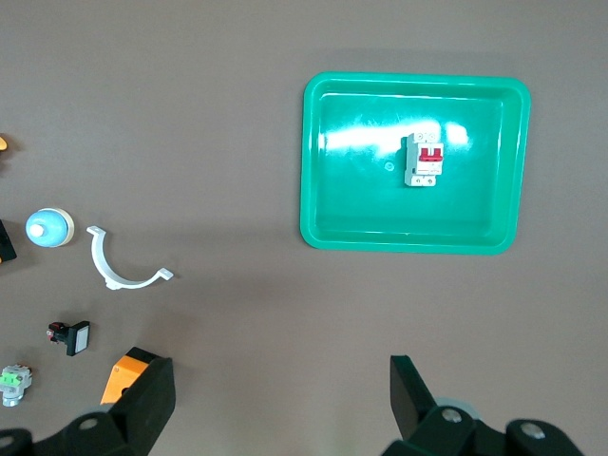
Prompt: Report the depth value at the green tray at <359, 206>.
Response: approximately 0.587 metres

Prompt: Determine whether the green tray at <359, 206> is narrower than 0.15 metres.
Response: no

